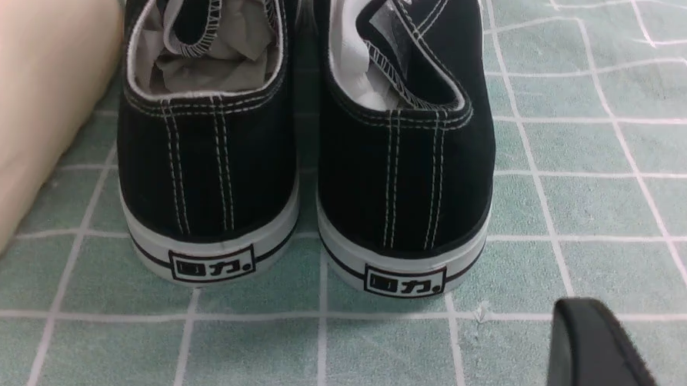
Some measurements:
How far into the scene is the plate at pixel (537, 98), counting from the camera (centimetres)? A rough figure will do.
I can't tell, because I don't see any plate.
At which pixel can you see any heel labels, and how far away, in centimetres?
(404, 281), 26 cm
